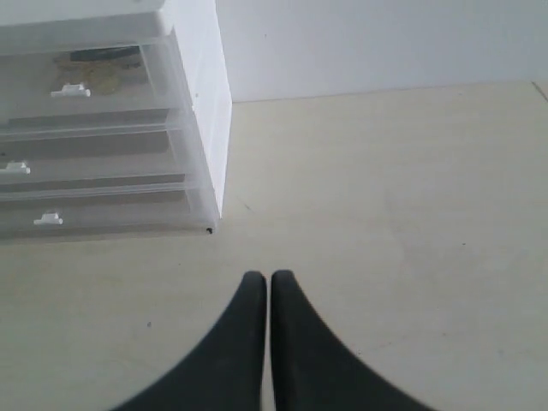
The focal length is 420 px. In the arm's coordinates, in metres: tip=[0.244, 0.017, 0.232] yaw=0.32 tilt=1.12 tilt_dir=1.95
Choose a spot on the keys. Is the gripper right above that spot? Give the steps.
Keys: at (99, 72)
Going straight down, the gripper lands: below the image
Gap right in the image ~ -0.144 m
Gap up in the image ~ 0.244 m
Image right, in the arm's axes = (cos(yaw), sin(yaw)) = (cos(0.32), sin(0.32)) = (0.949, 0.315)
Image up, in the arm's axes = (-sin(yaw), cos(yaw)) = (-0.315, 0.949)
Move = gap right * image right + gap up * image up = -0.144 * (0.949, 0.315) + 0.244 * (-0.315, 0.949) = (-0.214, 0.186) m
Goal = tip + move = (0.244, 0.017) + (-0.214, 0.186) = (0.030, 0.203) m
Length of the move = sqrt((-0.214)**2 + 0.186**2) = 0.284 m
Lined up (within 0.02 m)? 0.284 >= 0.02, so no
